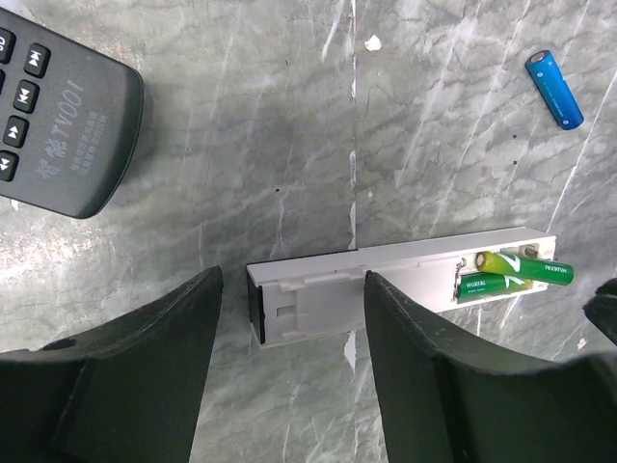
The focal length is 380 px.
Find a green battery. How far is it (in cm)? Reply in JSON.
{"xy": [492, 262], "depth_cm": 17.4}
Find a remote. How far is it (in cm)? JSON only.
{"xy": [71, 101], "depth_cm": 10.2}
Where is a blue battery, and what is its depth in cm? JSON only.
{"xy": [543, 68], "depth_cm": 17.0}
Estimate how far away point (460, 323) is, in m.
0.210
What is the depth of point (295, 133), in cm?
15.0
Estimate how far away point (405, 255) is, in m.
0.165
